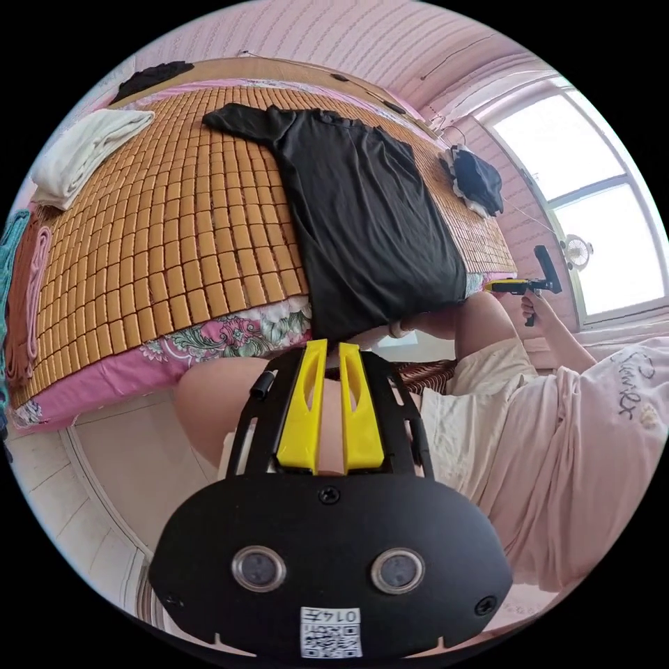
Is it the spot at 444,221 or the spot at 314,185 that's closer to the camera?
Answer: the spot at 314,185
Which is farther from the spot the photo was taken from, the spot at 460,203 or the spot at 197,373?
Answer: the spot at 460,203
If I'm looking through this camera, how far away is the spot at 240,272? No need to be exact.
Answer: 25 cm
